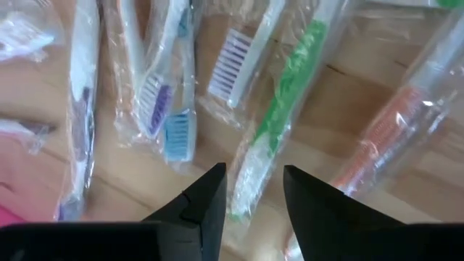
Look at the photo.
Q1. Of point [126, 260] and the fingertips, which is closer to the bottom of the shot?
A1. Point [126, 260]

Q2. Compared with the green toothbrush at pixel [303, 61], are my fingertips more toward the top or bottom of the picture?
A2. Bottom

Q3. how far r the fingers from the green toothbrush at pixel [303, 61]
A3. About 5.4 centimetres

